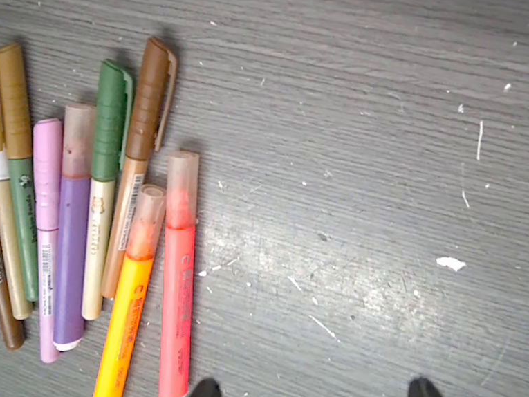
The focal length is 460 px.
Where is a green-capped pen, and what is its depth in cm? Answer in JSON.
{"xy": [113, 78], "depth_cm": 23.8}
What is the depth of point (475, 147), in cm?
21.3
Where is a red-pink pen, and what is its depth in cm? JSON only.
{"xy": [182, 168], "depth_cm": 23.6}
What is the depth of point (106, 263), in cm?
25.7
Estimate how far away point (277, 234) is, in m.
0.242
